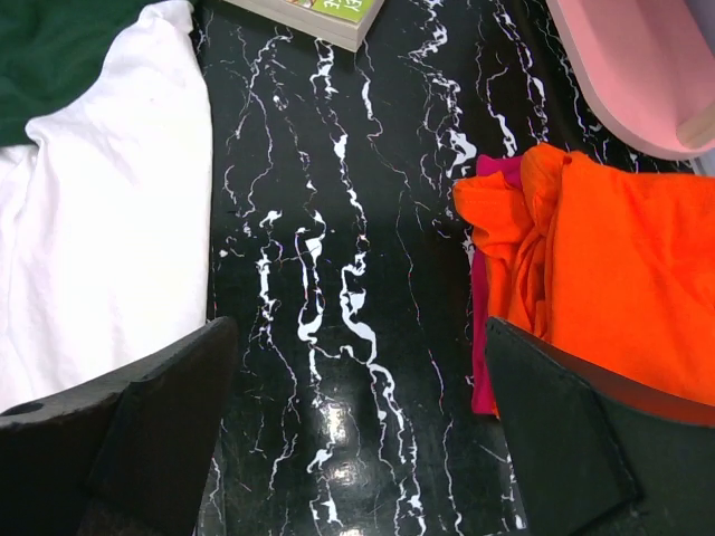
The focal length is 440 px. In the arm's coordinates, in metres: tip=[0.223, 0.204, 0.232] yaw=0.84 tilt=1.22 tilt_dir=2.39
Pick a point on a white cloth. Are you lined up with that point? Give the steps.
White cloth: pixel (105, 203)
Where the gripper would land if it went straight down: (342, 389)
Gap right in the image ≈ -0.202 m
Gap up in the image ≈ 0.147 m
Image right, in the arm's axes = (cos(yaw), sin(yaw)) = (cos(0.84), sin(0.84)) = (0.667, 0.745)
Image up, in the arm's axes = (-sin(yaw), cos(yaw)) = (-0.745, 0.667)
Move = gap right × image right + gap up × image up = -0.202 × (0.667, 0.745) + 0.147 × (-0.745, 0.667) = (-0.244, -0.052) m
Target = tip + move = (0.223, 0.204) + (-0.244, -0.052) = (-0.021, 0.152) m
Distance to move = √((-0.244)² + (-0.052)²) = 0.249 m
Lined up (within 0.02 m)? 0.249 ≥ 0.02, so no
